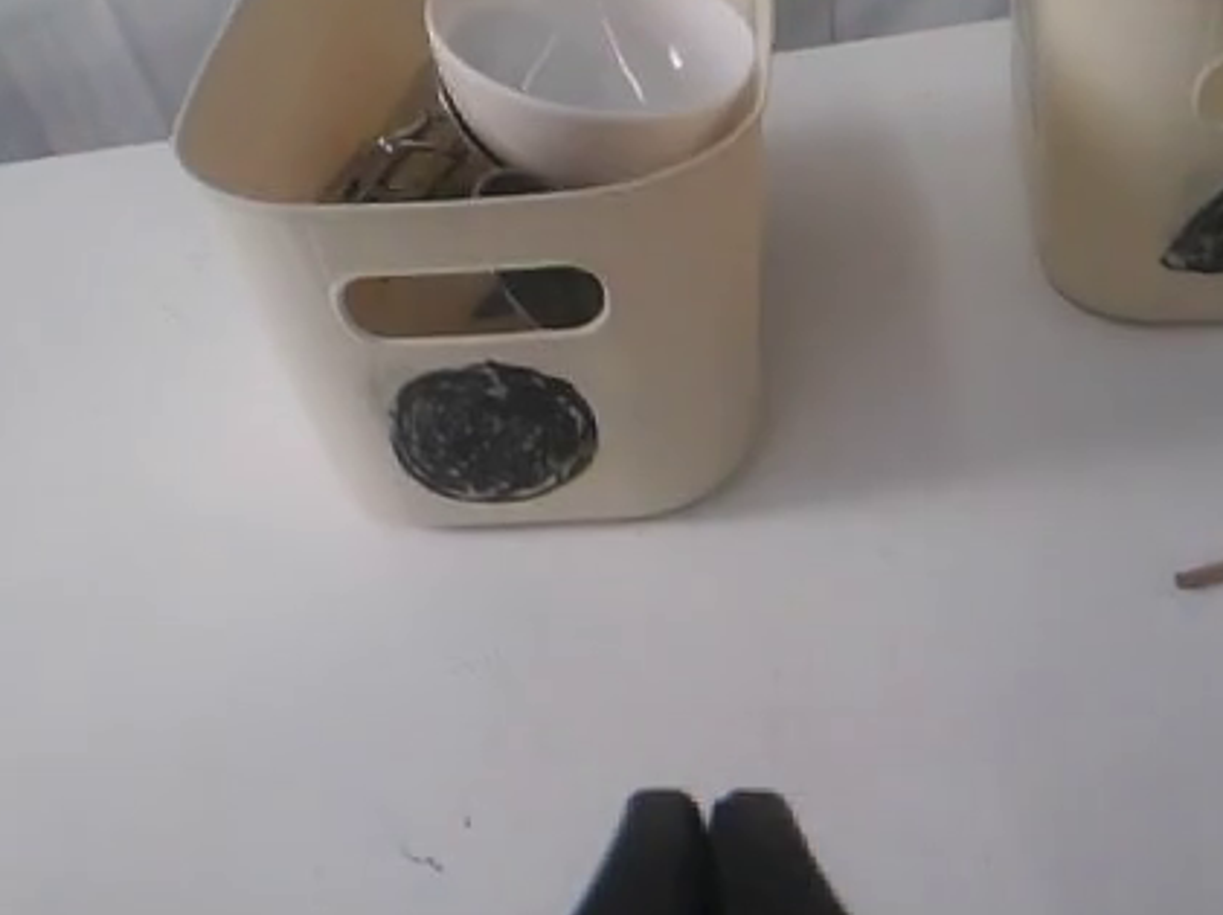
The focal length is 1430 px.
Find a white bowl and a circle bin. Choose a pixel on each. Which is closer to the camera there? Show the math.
White bowl: at (596, 68), depth ≈ 50.6 cm
Circle bin: at (463, 416), depth ≈ 45.1 cm
Depths: 45.1 < 50.6
Closer: circle bin
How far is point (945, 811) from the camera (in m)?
0.404
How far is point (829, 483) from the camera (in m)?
0.507
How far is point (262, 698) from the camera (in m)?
0.457
